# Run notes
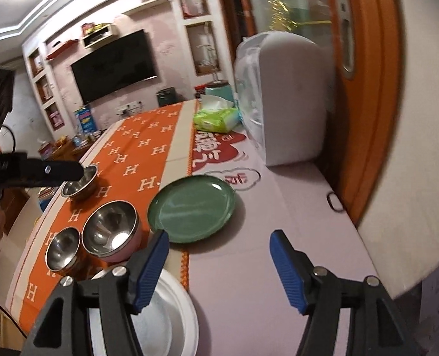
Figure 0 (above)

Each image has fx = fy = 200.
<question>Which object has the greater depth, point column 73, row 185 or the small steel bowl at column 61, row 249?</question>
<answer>point column 73, row 185</answer>
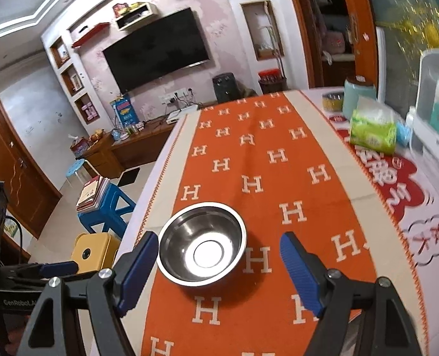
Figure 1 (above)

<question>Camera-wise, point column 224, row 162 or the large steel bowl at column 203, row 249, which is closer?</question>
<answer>large steel bowl at column 203, row 249</answer>
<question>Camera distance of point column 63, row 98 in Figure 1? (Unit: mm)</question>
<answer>2547</answer>
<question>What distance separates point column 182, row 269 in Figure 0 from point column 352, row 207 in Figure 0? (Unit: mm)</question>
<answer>313</answer>
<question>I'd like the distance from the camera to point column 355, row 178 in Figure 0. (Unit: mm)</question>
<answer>277</answer>
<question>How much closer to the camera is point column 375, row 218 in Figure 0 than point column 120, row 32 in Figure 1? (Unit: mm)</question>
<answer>1222</answer>
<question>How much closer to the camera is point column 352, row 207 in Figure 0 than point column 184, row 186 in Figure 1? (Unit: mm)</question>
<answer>188</answer>
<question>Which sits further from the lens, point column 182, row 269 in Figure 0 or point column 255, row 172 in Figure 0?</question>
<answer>point column 255, row 172 in Figure 0</answer>
